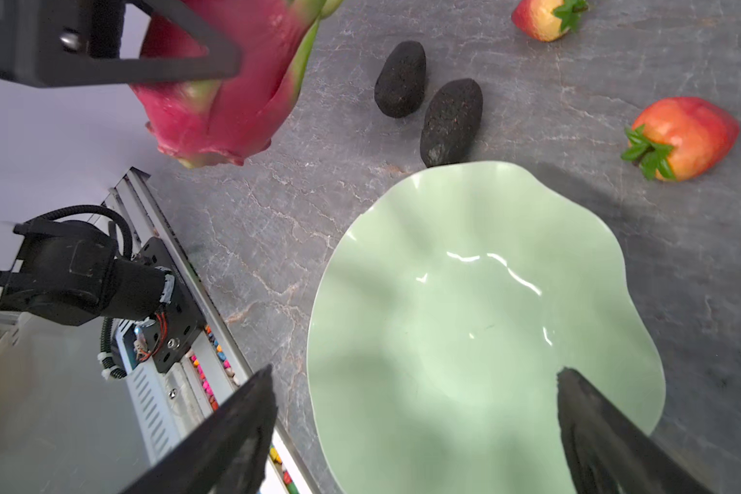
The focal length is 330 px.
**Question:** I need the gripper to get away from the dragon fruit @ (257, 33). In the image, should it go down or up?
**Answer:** Down

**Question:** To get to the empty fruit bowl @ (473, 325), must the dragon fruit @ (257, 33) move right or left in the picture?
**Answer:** Right

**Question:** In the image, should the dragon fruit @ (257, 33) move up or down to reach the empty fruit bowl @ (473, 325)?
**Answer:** Down

